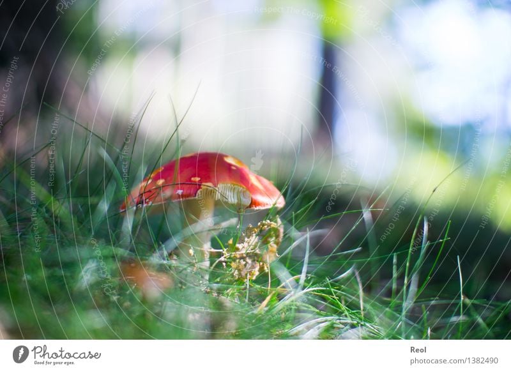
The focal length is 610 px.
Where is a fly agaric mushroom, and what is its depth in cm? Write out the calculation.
Location: (205, 194)
Endpoints: (123, 203), (276, 189)
Apparent span = √((276 − 123)² + (203 − 189)²) = 154 px
Physical span ≈ 10.6 cm
Depth = focal length × physical span ÷ apparent span = 610 × 10.6 ÷ 154 = 42.0 cm
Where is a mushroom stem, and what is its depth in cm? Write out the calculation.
Location: (198, 234)
Endpoints: (198, 198), (200, 275)
Apparent span = √((200 − 198)² + (275 − 198)²) = 77 px
Physical span ≈ 5.4 cm
Depth = focal length × physical span ÷ apparent span = 610 × 5.4 ÷ 77 = 42.8 cm
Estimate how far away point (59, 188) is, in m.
0.416
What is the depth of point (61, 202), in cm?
41.3
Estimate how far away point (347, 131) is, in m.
0.481
